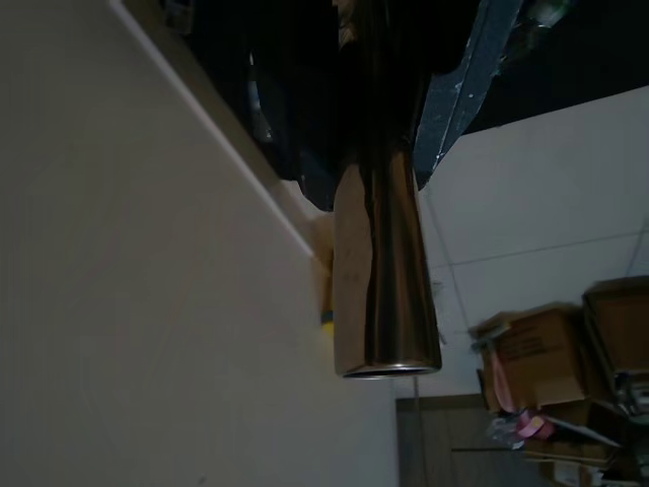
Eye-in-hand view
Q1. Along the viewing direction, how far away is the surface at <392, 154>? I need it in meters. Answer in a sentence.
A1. From where the picture was taken, the surface at <392, 154> is about 0.069 m away.

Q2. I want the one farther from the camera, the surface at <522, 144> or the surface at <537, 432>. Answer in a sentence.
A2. In this photo, of the surface at <522, 144> and the surface at <537, 432>, the more distant one is the surface at <537, 432>.

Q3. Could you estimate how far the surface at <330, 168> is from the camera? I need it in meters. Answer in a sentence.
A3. Relative to the camera, the surface at <330, 168> sits at a depth of 0.077 m.

